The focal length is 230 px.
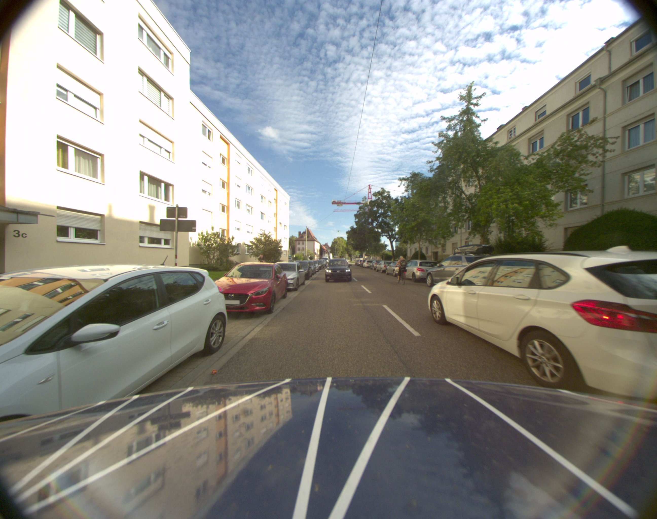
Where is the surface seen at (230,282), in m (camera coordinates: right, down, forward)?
(-3.05, 0.61, 7.07)

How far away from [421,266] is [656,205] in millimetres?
13414

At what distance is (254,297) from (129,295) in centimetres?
362

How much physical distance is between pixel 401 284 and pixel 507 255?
10559 mm

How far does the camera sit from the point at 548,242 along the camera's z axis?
19954 millimetres

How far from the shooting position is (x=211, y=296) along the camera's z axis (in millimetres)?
3990

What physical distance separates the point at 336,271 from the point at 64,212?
13658 millimetres

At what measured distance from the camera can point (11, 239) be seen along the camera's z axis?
774 cm

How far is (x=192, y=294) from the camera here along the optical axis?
349 cm

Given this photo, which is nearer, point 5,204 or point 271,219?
point 5,204

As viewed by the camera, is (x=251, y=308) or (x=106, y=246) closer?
(x=251, y=308)

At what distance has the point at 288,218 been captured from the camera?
52793 mm

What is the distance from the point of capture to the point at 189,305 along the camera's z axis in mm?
3381

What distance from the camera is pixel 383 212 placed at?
138 feet

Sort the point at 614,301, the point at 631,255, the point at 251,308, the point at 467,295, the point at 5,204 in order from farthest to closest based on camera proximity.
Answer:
the point at 631,255 → the point at 5,204 → the point at 251,308 → the point at 467,295 → the point at 614,301

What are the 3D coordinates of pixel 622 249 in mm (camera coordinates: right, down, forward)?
(12935, -535, 10178)

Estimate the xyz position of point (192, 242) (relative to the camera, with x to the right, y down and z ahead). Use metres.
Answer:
(-12.17, -1.75, 20.38)

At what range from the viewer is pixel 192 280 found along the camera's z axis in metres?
3.66

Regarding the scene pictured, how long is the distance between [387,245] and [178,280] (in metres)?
47.7

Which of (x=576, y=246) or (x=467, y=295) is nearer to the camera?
(x=467, y=295)

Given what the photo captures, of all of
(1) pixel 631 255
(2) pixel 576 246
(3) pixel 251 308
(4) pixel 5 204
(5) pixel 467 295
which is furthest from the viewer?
(2) pixel 576 246

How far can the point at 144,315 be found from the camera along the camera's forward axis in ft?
8.41

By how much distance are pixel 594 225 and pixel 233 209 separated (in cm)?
2985
